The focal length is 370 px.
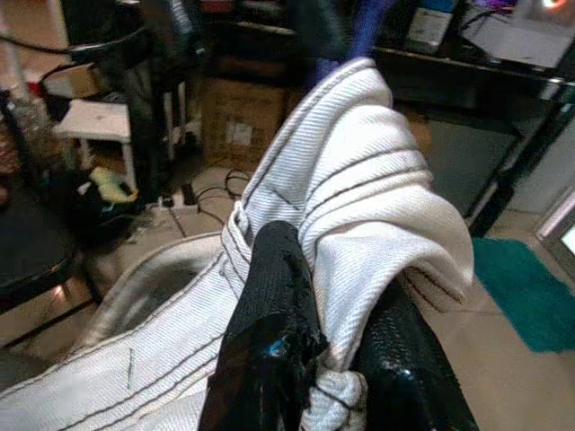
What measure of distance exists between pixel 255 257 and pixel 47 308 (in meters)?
1.095

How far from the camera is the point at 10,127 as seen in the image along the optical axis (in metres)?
0.786

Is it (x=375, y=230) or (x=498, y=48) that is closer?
(x=375, y=230)

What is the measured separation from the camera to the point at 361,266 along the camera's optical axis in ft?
0.209

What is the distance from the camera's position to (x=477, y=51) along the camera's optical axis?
3.288 ft

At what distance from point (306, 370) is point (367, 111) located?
6.1cm

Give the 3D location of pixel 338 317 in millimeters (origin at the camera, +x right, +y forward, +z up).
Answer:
(9, 62, -18)

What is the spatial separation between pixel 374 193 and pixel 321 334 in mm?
32

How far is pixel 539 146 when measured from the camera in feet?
3.648

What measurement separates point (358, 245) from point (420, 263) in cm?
1.2

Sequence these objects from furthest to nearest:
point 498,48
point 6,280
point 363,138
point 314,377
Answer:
1. point 498,48
2. point 6,280
3. point 363,138
4. point 314,377

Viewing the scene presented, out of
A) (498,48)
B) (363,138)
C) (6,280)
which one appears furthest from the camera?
(498,48)

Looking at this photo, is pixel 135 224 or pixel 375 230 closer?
pixel 375 230

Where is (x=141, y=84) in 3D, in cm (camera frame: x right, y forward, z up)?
(-42.7, 104.9, 37.1)

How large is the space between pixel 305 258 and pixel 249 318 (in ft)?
0.065

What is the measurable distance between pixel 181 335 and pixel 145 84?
43.03 inches

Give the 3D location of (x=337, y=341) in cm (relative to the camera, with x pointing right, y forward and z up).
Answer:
(0.8, 6.1, -2.2)

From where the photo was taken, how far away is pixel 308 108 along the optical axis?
9.2cm

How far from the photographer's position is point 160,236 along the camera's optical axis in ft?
3.751

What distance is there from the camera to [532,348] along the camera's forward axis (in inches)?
39.86

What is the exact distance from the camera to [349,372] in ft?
0.195

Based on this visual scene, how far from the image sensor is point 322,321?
0.212 ft

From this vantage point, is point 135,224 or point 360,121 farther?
point 135,224
